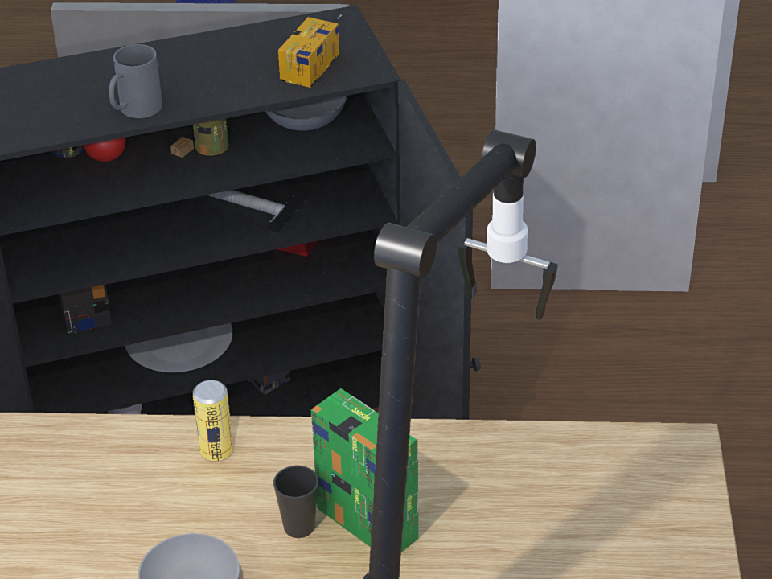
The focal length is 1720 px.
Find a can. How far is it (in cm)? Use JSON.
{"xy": [213, 420], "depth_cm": 267.4}
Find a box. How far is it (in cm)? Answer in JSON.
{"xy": [355, 466], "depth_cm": 250.5}
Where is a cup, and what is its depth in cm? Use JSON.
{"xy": [297, 499], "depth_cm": 253.9}
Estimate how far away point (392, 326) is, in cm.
204.8
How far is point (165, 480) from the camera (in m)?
2.71
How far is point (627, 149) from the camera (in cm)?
386.1
